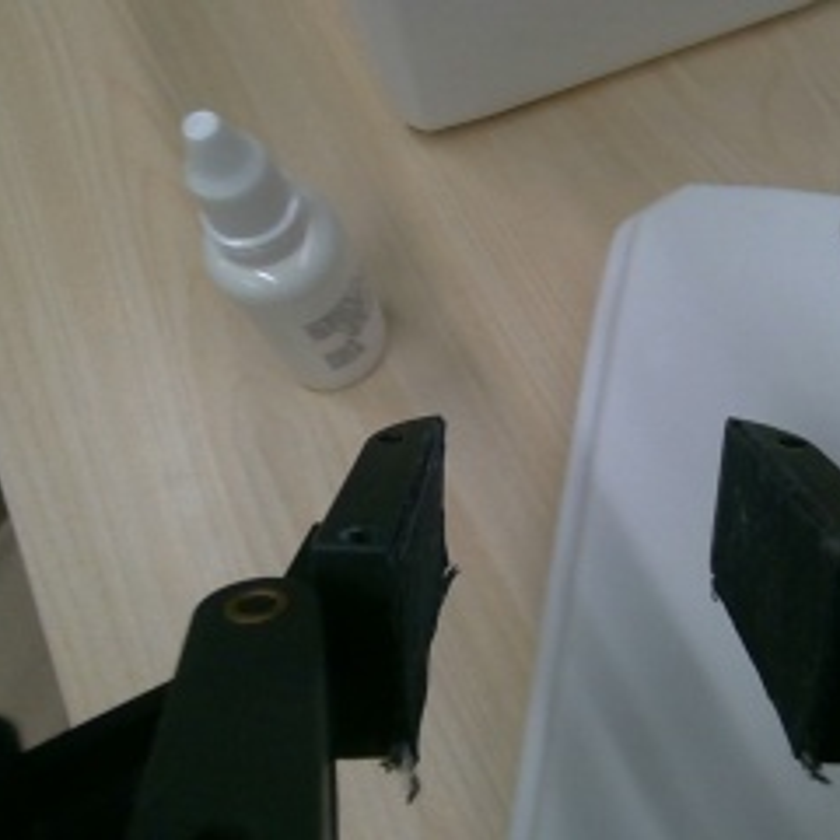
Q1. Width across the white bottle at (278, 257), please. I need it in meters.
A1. 0.028 meters

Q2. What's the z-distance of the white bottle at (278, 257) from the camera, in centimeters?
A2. 15.5 centimeters

